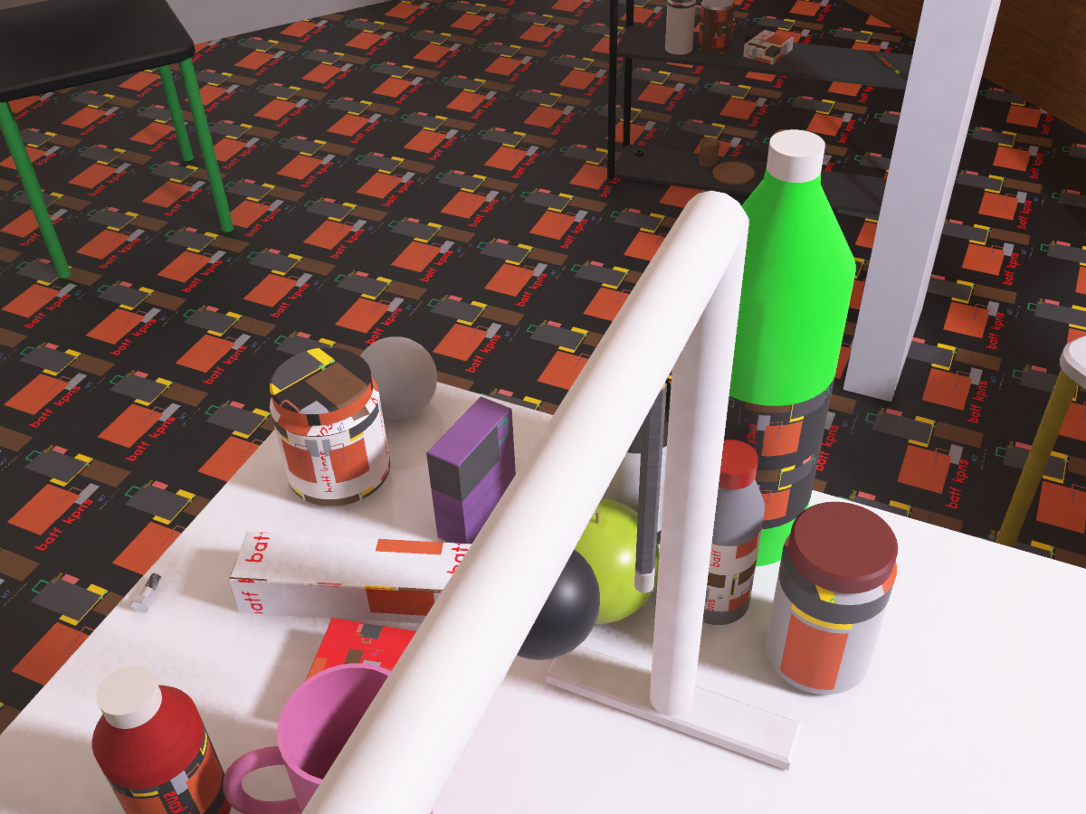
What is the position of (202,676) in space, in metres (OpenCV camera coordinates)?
(-0.225, 0.178, 0.738)

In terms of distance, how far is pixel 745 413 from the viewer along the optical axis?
0.699m

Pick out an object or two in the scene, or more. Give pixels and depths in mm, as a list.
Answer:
- bottle (156, 747): 591 mm

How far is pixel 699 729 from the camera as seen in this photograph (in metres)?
0.688

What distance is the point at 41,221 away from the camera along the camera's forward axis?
243.8cm

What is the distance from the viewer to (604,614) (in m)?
0.724

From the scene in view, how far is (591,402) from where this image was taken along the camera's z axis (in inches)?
14.34

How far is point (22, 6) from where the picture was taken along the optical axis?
2534 mm

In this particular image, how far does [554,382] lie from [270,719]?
155.4 centimetres

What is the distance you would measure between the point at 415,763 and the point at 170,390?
2102 mm

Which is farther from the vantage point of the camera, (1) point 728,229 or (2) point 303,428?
(2) point 303,428

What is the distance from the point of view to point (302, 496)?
842 millimetres

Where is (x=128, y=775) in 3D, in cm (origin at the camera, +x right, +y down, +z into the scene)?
(-21.9, 19.4, 59.0)

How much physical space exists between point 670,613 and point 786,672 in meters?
0.130

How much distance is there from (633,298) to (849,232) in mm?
2318

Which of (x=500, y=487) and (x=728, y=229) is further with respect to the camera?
(x=500, y=487)

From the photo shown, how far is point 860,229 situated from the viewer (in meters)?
2.605

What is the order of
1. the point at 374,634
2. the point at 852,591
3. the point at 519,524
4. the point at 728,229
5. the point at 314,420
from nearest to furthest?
1. the point at 519,524
2. the point at 728,229
3. the point at 852,591
4. the point at 374,634
5. the point at 314,420
